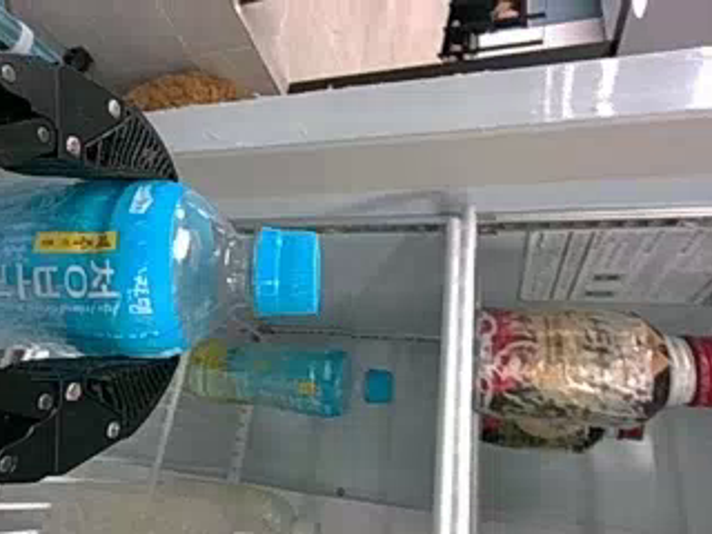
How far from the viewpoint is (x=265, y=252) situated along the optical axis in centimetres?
16.7

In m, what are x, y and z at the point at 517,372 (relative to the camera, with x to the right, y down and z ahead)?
(0.086, 0.057, 0.264)

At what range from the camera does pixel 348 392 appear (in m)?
0.47

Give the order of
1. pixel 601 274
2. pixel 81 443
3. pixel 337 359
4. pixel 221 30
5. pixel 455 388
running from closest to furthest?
pixel 81 443 → pixel 455 388 → pixel 601 274 → pixel 337 359 → pixel 221 30

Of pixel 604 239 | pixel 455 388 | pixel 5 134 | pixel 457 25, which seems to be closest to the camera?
pixel 5 134

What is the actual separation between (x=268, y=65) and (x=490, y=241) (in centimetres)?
103.3

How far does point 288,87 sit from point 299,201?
108.7 centimetres

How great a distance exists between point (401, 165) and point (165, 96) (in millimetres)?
1072

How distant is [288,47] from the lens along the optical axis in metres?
1.32

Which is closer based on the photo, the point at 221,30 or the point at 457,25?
the point at 221,30

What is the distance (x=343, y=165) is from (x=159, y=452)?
33.8 centimetres

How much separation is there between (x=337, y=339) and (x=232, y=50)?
0.85 meters

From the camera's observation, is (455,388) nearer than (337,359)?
Yes

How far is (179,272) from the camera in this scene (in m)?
0.15

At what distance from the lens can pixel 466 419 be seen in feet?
0.77

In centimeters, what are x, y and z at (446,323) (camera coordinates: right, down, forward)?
(4.7, 3.0, 25.5)

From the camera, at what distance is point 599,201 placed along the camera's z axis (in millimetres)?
289

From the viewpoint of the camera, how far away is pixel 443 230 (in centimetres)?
33.3

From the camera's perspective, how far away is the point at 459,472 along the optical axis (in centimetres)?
22.5

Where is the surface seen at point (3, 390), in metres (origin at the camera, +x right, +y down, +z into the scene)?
(-0.079, 0.028, 0.104)

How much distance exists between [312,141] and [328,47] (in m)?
1.53

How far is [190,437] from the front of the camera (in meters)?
0.56

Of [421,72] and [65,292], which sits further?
[421,72]
